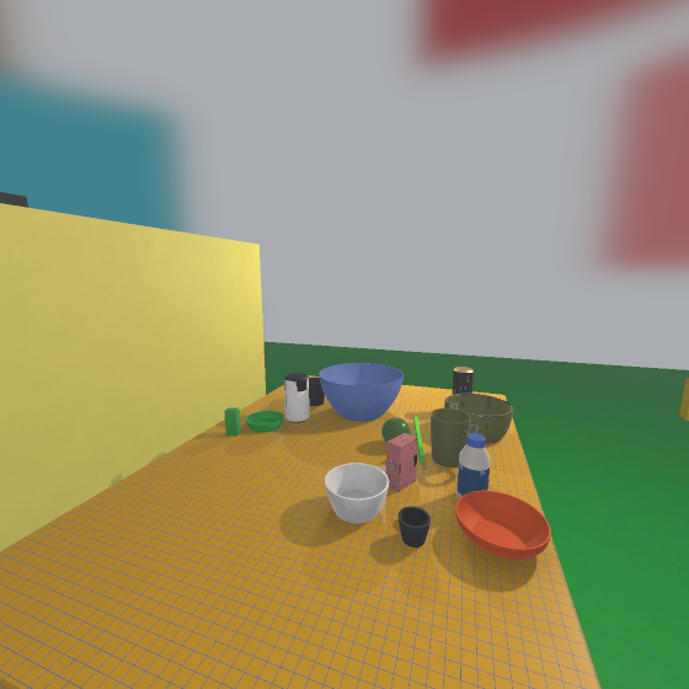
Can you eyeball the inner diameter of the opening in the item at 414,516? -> 4.0 centimeters
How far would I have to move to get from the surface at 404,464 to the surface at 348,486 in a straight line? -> 10.7 centimeters
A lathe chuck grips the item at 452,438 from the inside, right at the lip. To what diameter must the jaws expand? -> 7.5 centimeters
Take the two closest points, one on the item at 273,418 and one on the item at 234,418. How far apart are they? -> 1.8 centimeters
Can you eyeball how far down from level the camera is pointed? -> 11 degrees
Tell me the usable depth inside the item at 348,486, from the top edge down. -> 4.4 centimeters
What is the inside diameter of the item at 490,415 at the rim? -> 15.0 centimeters
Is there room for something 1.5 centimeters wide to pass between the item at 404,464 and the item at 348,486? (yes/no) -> yes
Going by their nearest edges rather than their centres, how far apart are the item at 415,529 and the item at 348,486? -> 3.3 centimeters
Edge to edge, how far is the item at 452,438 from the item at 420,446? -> 1.7 centimeters
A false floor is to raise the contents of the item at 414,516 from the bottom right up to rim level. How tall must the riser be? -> 3.4 centimeters
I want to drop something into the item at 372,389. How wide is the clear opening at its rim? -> 23.3 centimeters
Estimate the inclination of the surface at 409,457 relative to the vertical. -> 0 degrees
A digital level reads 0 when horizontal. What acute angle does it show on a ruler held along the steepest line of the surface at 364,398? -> 74 degrees
